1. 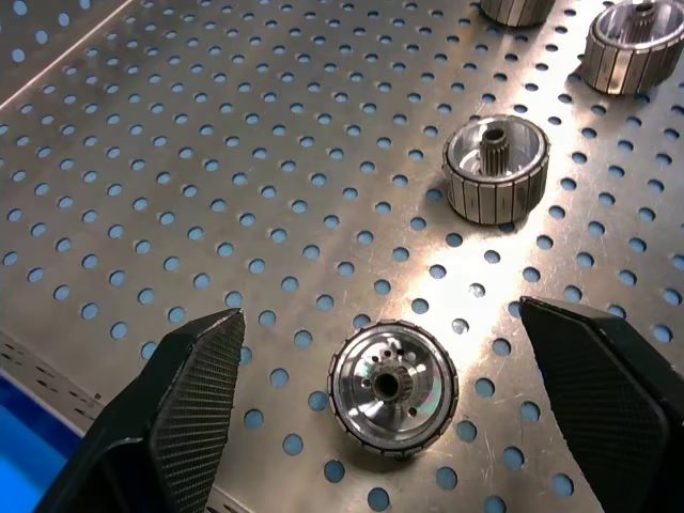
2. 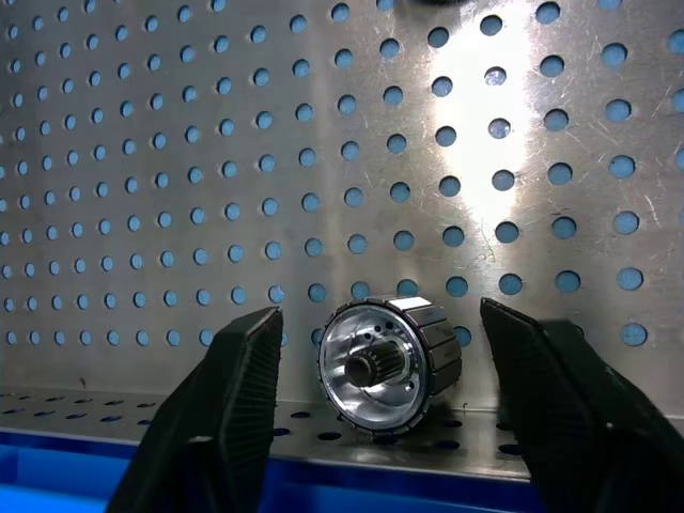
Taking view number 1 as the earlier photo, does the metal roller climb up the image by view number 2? No.
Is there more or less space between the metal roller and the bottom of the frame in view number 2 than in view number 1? Less.
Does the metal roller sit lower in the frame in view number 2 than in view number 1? Yes.
